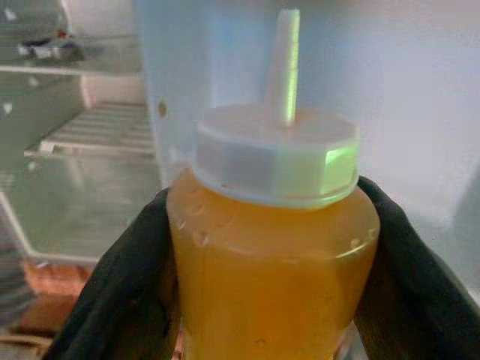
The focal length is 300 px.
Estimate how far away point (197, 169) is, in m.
0.066
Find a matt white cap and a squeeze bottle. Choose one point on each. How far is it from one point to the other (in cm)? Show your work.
Matt white cap: pixel (272, 154), depth: about 5.5 cm
Squeeze bottle: pixel (256, 199), depth: about 5.9 cm
Offset in the image plane: about 0.9 cm
Depth offset = 5.9 - 5.5 = 0.4 cm
Straight-line distance = sqrt(offset in the image plane^2 + depth offset^2) = sqrt(0.9^2 + 0.4^2) = 1.0 cm
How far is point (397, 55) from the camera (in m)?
0.215
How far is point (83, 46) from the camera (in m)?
0.570
